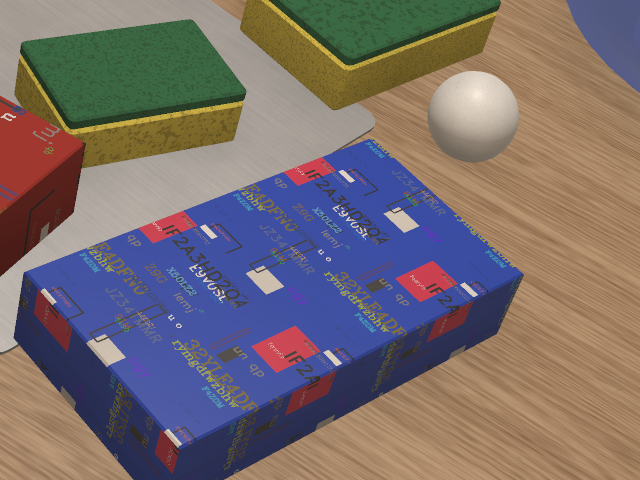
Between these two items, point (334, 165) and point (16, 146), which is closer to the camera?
point (16, 146)

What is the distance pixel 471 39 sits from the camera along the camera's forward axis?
77.4cm

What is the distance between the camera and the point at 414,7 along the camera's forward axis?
74.8 cm

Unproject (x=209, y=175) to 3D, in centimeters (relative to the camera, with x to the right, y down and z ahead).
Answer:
(-4.9, -2.8, 67.1)

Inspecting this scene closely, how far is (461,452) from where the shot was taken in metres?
0.590

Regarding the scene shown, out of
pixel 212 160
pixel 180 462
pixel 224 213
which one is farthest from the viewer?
pixel 212 160

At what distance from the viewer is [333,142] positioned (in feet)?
2.328

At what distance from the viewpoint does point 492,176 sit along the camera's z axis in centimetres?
72.2

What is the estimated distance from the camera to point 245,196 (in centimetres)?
61.0

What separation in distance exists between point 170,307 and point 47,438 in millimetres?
64

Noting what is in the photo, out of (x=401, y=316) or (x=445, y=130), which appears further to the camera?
(x=445, y=130)

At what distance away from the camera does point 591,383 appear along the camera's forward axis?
63.5cm

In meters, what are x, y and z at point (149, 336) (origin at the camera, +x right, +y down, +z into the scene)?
(-0.061, 0.034, 0.542)

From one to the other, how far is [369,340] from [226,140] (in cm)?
15.7

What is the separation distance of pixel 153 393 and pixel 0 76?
8.81 inches

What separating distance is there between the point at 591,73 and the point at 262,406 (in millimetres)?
354

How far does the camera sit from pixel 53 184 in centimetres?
59.8
